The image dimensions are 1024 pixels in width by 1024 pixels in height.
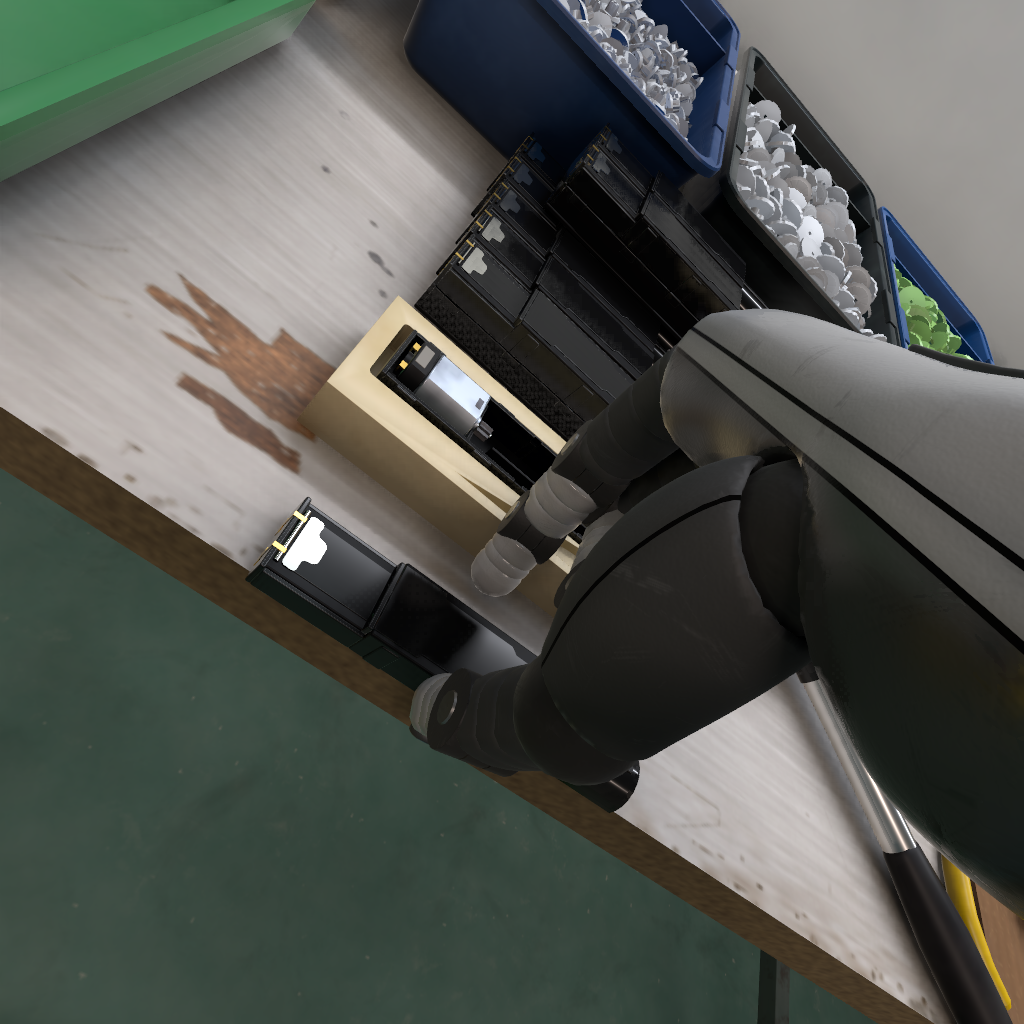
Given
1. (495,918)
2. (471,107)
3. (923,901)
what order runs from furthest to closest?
(495,918), (471,107), (923,901)

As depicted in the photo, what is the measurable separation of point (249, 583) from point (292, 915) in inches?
31.61

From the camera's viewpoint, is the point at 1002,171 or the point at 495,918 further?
the point at 495,918

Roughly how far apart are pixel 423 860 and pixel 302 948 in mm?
181

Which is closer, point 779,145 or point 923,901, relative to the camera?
point 923,901

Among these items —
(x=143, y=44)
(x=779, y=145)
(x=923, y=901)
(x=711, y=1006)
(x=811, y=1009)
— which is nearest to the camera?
(x=143, y=44)

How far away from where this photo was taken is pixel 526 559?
0.600 ft

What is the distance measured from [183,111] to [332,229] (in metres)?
0.053

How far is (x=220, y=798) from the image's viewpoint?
0.815 metres

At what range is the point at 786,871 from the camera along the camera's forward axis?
0.240 metres

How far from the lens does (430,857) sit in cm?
94.0

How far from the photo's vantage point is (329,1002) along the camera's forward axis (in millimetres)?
797

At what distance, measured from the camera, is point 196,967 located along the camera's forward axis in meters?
0.736

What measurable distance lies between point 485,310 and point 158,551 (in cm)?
12.6

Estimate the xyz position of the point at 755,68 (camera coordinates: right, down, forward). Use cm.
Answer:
(15.8, -28.8, 45.6)

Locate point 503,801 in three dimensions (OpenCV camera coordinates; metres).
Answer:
(-0.013, 0.430, 1.044)

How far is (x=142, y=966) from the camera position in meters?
0.709

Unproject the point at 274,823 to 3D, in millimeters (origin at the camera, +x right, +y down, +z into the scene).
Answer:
(-284, 372, 839)

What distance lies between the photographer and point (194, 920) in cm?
75.1

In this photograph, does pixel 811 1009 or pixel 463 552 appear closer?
pixel 463 552

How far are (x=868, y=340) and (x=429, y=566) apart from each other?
0.433 feet

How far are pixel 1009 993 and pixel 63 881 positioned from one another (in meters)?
0.788

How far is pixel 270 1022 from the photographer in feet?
2.477
